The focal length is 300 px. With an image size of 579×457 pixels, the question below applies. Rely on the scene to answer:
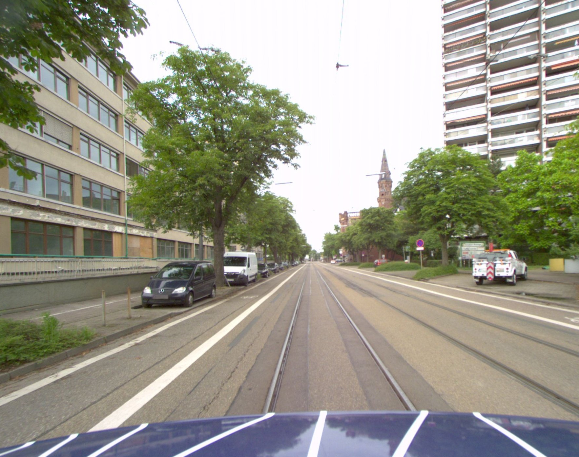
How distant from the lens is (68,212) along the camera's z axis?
25.2 m

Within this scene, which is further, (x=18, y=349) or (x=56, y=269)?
(x=56, y=269)

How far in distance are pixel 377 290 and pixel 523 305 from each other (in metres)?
6.69

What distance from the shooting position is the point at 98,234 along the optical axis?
1174 inches

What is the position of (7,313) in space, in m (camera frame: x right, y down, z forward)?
(-8.58, 2.70, 10.11)

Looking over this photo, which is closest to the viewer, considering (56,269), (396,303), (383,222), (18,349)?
(18,349)

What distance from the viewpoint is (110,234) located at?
3116cm

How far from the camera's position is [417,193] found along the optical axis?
73.7 feet

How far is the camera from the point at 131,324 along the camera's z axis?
8.73 m

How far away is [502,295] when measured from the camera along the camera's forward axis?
1168cm

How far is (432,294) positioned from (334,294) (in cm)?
461

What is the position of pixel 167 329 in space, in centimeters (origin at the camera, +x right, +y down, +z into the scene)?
(-327, 280, 840)

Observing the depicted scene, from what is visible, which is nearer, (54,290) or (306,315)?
(306,315)

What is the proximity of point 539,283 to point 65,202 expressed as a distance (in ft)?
111

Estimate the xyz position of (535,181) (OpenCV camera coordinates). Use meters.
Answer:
(24.90, -4.74, 28.07)

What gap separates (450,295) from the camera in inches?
487

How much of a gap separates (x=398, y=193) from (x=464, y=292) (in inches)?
548

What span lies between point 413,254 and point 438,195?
1088 inches

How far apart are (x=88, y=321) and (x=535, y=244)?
34855 mm

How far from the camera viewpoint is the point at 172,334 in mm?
7549

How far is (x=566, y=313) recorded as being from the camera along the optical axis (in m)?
7.73

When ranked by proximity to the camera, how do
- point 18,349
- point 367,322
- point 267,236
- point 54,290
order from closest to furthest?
point 18,349 < point 367,322 < point 54,290 < point 267,236

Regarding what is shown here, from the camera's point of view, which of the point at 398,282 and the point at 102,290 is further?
the point at 398,282
